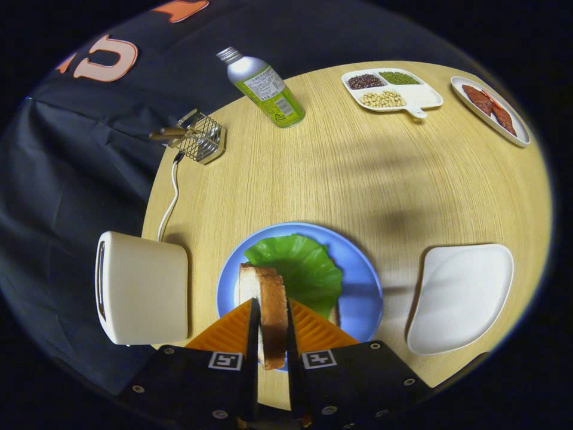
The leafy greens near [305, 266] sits 201 mm from the camera.
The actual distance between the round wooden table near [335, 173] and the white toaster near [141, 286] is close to 339 mm.
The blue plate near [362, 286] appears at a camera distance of 175 mm.
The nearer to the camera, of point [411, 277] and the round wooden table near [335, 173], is point [411, 277].
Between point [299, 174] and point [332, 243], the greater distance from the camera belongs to point [299, 174].
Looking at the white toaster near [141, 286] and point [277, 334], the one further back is the white toaster near [141, 286].
